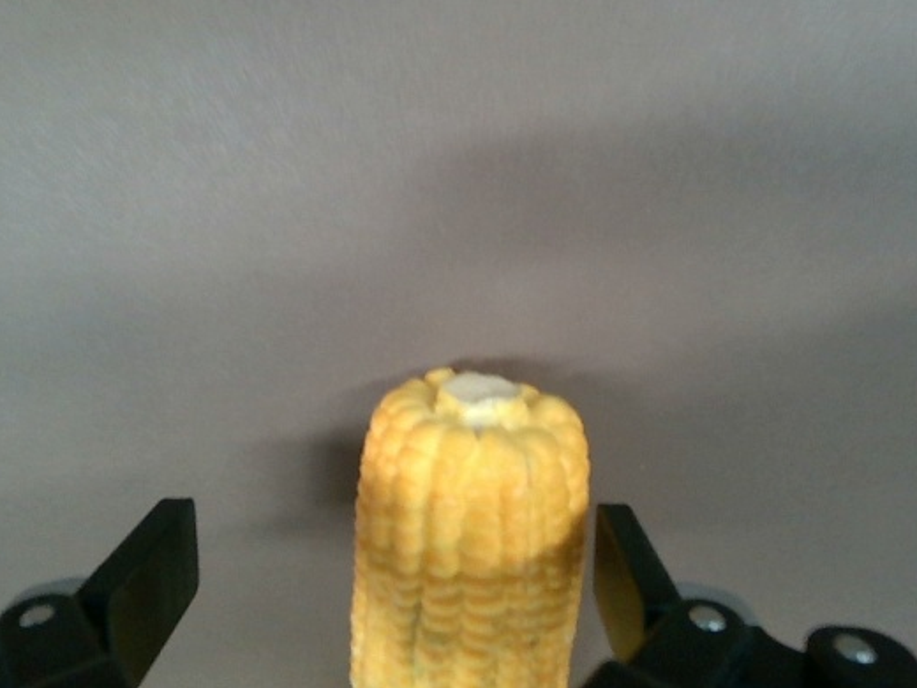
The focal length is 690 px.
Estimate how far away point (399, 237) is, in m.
0.169
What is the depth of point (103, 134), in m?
0.168
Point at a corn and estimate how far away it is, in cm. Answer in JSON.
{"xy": [471, 496], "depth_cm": 13.2}
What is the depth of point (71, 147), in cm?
16.9
